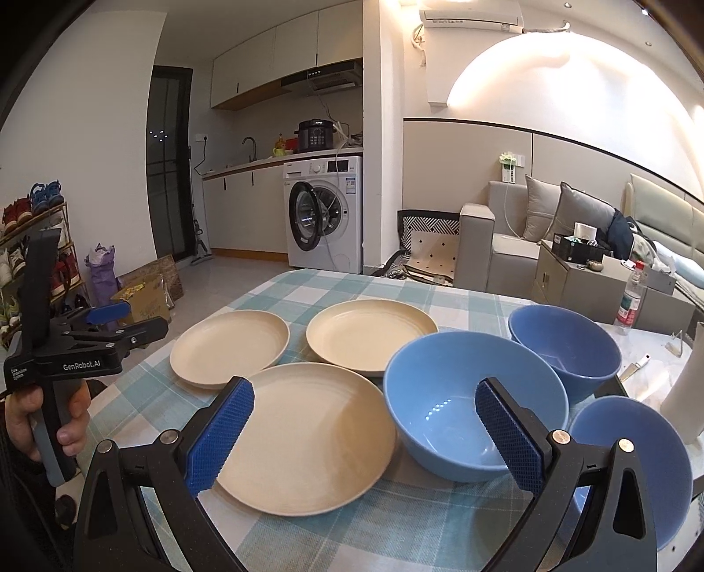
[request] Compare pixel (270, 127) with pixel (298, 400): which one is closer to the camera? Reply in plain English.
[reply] Pixel (298, 400), I think.
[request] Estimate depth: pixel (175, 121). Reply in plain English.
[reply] 167 cm from the camera.
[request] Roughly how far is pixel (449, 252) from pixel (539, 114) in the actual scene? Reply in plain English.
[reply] ~146 cm
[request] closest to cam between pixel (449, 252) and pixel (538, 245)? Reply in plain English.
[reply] Pixel (538, 245) is closest.
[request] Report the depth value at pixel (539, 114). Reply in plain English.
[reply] 137 cm from the camera.
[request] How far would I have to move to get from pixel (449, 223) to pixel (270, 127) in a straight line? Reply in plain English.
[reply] approx 204 cm
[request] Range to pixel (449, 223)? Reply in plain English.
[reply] 202 cm, roughly.
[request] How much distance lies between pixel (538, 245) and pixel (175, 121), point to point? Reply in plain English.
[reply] 330 cm
